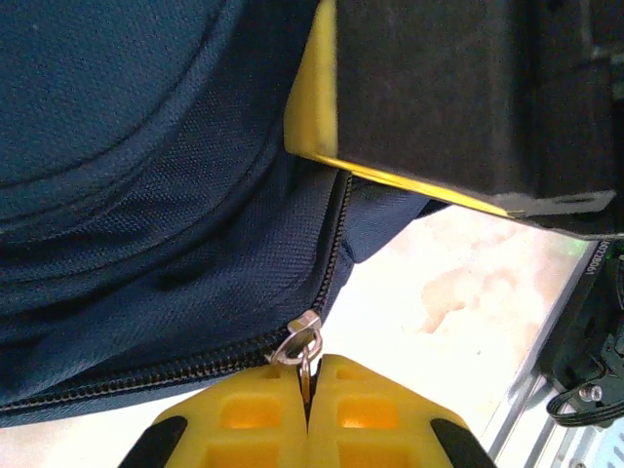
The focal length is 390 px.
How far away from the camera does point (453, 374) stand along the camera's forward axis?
0.717ft

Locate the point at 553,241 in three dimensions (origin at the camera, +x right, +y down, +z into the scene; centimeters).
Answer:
(16.8, 0.3, 25.8)

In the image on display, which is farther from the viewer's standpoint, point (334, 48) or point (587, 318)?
point (587, 318)

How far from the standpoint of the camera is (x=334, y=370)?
0.08 m

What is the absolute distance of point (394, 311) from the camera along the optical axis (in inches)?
8.18

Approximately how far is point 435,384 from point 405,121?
0.617 feet

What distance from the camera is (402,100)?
0.217 ft

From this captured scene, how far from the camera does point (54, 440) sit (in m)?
0.15

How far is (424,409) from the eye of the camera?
67mm

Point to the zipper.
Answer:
(336,235)

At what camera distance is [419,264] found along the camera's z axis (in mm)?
216

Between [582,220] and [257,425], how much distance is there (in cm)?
7.5

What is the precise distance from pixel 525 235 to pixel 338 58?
8.81 inches

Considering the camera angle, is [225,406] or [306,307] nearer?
[225,406]

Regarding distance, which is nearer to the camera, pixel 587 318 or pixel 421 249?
pixel 421 249

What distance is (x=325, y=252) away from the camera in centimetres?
10.5

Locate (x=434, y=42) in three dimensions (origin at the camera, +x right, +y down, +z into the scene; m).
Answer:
(0.021, -0.032, 0.063)

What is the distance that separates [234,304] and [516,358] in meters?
0.21
